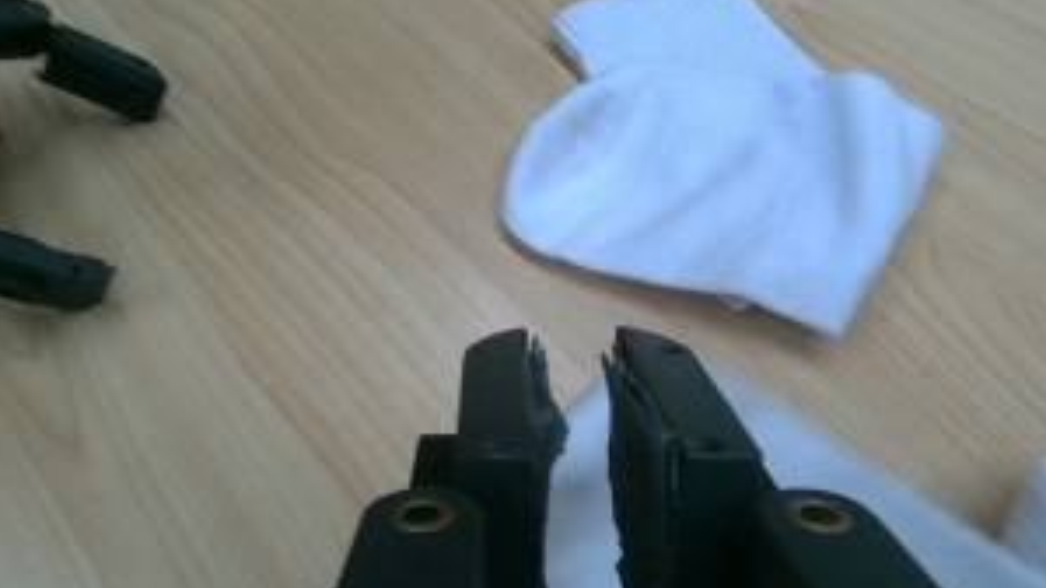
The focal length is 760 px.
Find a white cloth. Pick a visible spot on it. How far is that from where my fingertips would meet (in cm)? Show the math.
Where the fingertips would meet: pixel (566, 393), depth ≈ 11.2 cm
White cloth: pixel (722, 169), depth ≈ 23.8 cm
Forward = object depth − fingertip depth = 23.8 − 11.2 = 12.6 cm
Right of the fingertips ≈ 5.9 cm
Down from the fingertips ≈ -6.3 cm
Total distance = √(forward² + right² + down²) = √(12.6² + 5.9² + (-6.3)²) = 15.3 cm
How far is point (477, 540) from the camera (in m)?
0.066
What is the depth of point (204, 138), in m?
0.290
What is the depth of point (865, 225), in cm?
21.2
